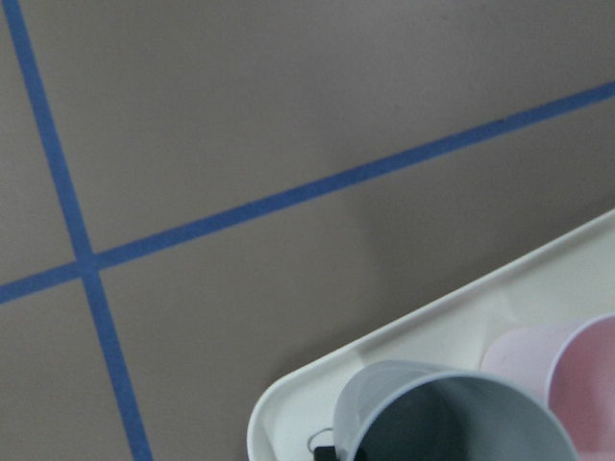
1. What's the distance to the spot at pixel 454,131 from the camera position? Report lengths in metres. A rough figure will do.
around 0.31 meters
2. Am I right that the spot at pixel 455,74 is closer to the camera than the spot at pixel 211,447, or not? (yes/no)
no
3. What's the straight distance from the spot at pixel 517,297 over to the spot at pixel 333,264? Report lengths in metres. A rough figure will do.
around 0.12 meters
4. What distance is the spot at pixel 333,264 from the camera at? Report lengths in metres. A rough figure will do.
around 0.28 meters
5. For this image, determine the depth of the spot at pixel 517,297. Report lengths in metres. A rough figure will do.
around 0.29 meters
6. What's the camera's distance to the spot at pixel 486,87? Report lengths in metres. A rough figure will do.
around 0.32 meters
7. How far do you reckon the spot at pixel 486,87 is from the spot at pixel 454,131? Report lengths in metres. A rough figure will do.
around 0.04 meters
